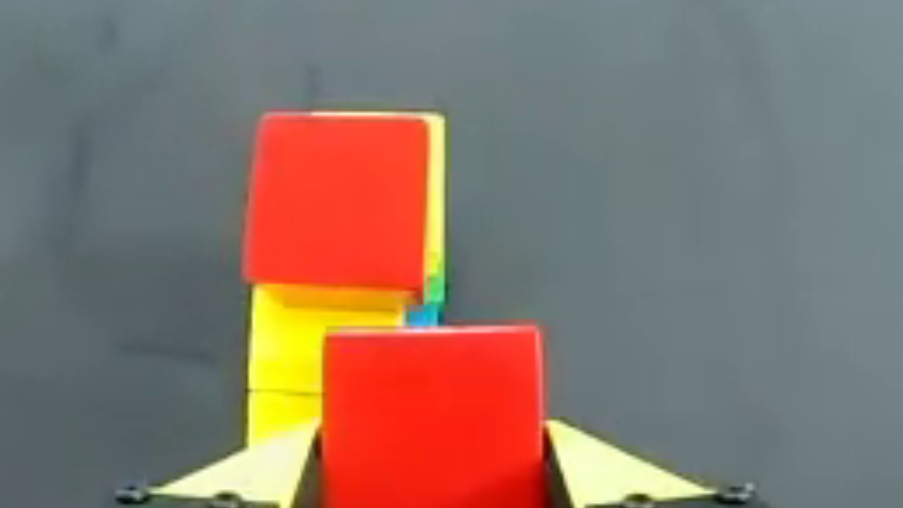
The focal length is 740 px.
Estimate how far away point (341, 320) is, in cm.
14.3
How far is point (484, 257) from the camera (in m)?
0.242
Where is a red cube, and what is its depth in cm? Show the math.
Location: (432, 432)
Edge pixels: (323, 430), (544, 430)
Apparent size = 544 - 323 = 221 px
Actual size ≈ 3.1 cm
Depth = focal length · actual size / apparent size = 740 · 3.1 / 221 = 10.4 cm
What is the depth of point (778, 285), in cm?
23.9
